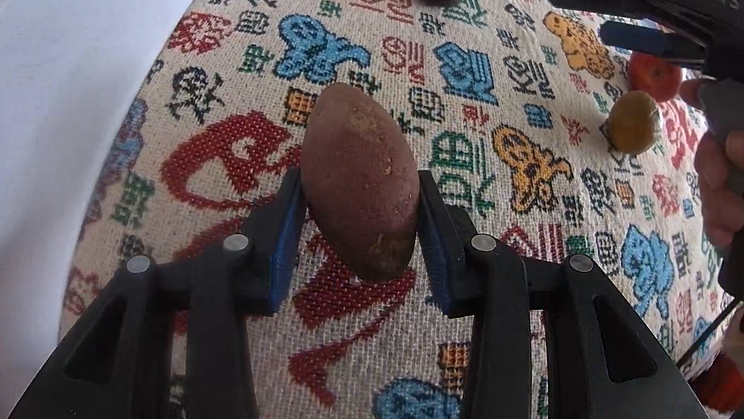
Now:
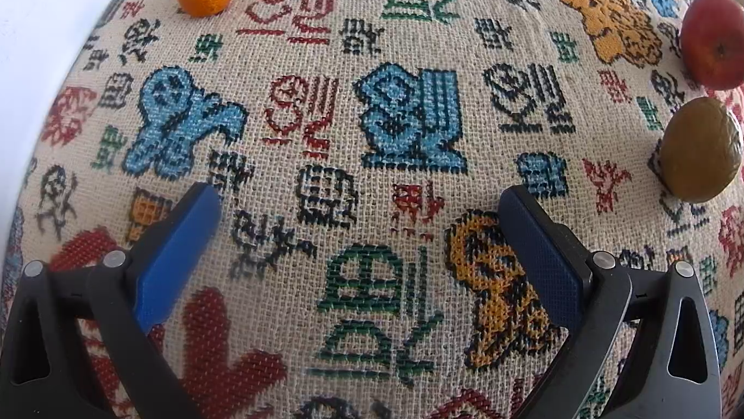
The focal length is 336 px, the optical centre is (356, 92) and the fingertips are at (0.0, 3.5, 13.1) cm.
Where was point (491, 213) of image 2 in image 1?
[513, 128]
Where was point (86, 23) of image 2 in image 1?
out of view
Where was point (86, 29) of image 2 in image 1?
out of view
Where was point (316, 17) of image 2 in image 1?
[402, 7]
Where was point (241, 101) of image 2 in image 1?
[364, 46]
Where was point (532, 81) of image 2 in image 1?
[530, 68]
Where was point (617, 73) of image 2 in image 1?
[581, 77]
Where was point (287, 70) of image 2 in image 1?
[391, 34]
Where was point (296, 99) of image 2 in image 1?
[400, 51]
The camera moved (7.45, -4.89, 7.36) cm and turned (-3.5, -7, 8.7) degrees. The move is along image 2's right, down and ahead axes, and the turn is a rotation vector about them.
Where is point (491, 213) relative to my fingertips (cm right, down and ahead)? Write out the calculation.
Same point in image 1: (513, 128)
Lens distortion: too large to triangulate
Depth by eye ≈ 10.8 cm
Right of the camera ≈ 4.8 cm
Down from the camera ≈ 4.3 cm
Offset = (right, down, depth) - fingertips = (4.8, 4.3, 10.8) - (0.0, 3.5, 13.1) = (4.8, 0.8, -2.3) cm
Would the fingertips close on that exact spot? maybe
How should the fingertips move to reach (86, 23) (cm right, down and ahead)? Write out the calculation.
Same point in image 1: out of view, so can't triangulate
Depth by eye ≈ 16.0 cm
Right of the camera ≈ -17.3 cm
Down from the camera ≈ -4.4 cm
Offset = (right, down, depth) - fingertips = (-17.3, -4.4, 16.0) - (0.0, 3.5, 13.1) = (-17.3, -7.9, 2.9) cm
Would the fingertips close on that exact spot? no
